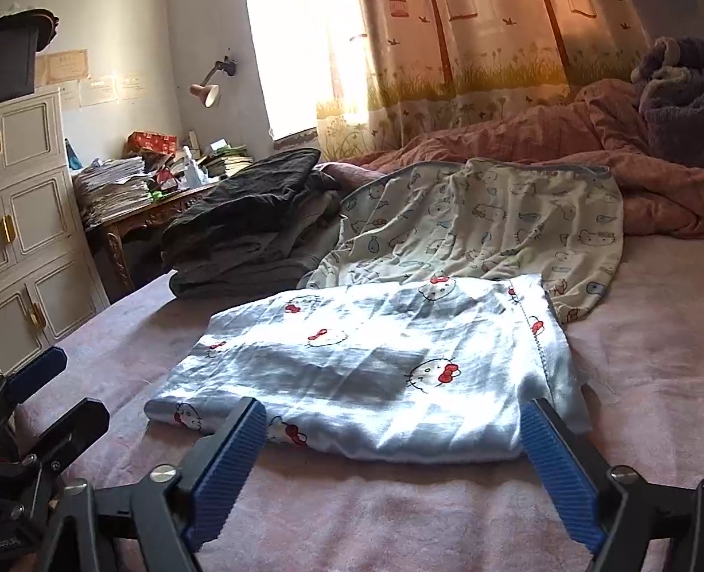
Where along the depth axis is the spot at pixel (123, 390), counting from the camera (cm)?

approx. 30.8 centimetres

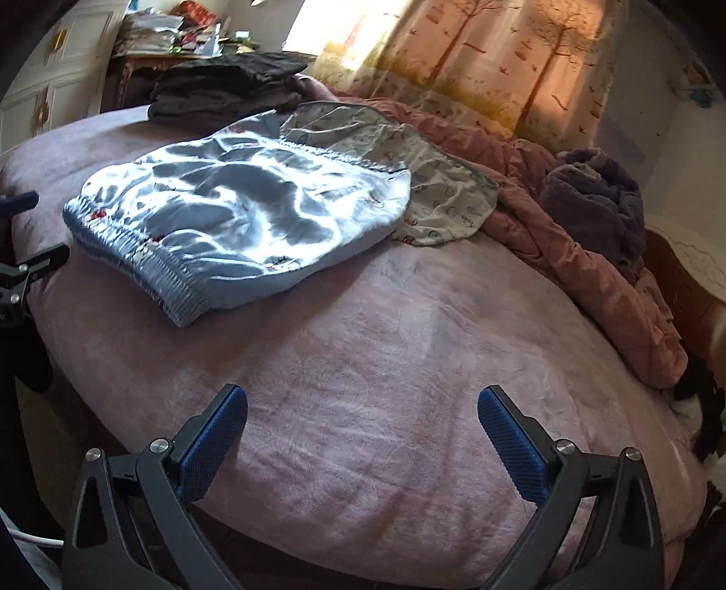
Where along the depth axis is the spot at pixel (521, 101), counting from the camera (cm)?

approx. 92.5 centimetres

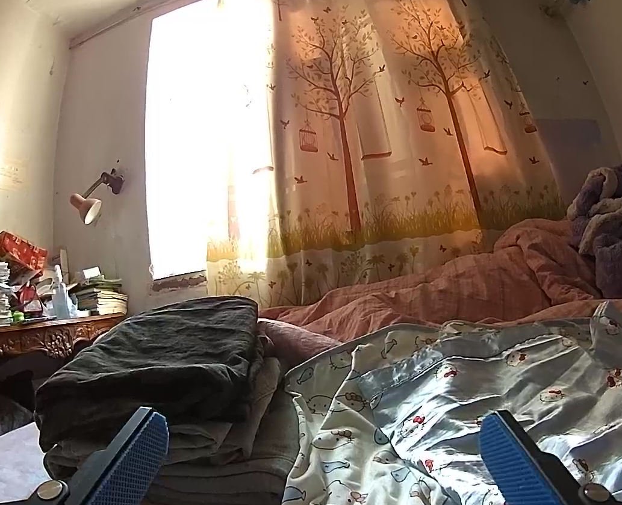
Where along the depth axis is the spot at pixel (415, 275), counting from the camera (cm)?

approx. 104.7 centimetres

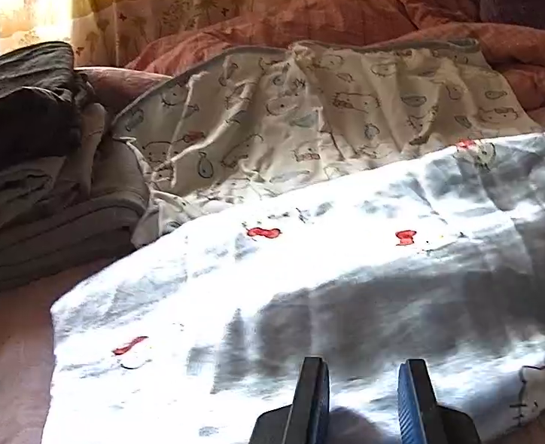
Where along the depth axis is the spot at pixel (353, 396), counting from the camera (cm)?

approx. 12.1 centimetres

